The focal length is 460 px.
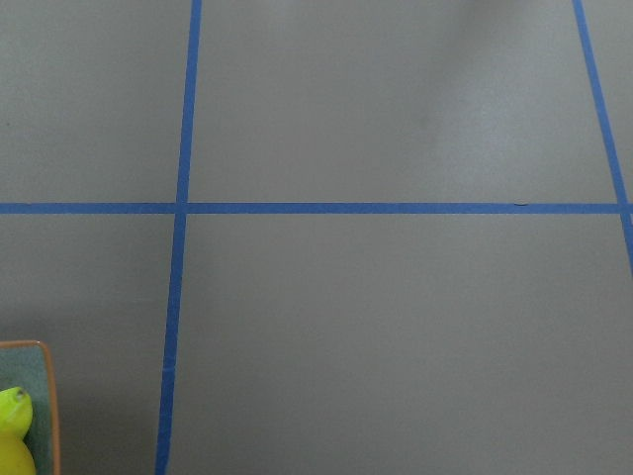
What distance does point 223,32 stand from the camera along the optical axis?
45.6cm

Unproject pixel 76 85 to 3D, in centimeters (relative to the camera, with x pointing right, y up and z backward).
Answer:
(-22.8, 14.6, -43.5)

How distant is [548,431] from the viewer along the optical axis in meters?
0.367

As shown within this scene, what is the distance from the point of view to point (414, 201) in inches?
16.35

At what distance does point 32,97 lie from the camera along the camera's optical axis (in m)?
0.430

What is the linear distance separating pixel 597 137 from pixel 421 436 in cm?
32.4

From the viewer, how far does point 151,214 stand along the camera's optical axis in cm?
40.4

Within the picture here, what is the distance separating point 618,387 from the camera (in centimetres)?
37.7

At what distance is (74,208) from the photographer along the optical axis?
1.322 ft

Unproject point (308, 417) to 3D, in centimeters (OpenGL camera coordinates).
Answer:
(-0.7, -14.1, -36.5)

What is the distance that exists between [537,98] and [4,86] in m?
0.511

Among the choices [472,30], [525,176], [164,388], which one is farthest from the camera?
[472,30]

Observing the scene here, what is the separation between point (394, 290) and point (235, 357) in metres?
0.144

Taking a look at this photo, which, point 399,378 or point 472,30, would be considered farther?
point 472,30

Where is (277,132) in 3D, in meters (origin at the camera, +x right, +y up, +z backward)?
(-0.037, 0.100, -0.429)

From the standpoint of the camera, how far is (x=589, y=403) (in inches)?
14.69

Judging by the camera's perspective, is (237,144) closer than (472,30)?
Yes

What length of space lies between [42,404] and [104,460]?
0.077 meters

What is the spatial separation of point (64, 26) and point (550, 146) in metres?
0.486

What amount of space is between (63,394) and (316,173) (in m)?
0.276

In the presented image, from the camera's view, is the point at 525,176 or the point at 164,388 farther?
the point at 525,176

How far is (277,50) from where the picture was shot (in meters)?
0.452

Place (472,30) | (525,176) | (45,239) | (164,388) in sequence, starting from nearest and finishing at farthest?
(164,388) < (45,239) < (525,176) < (472,30)
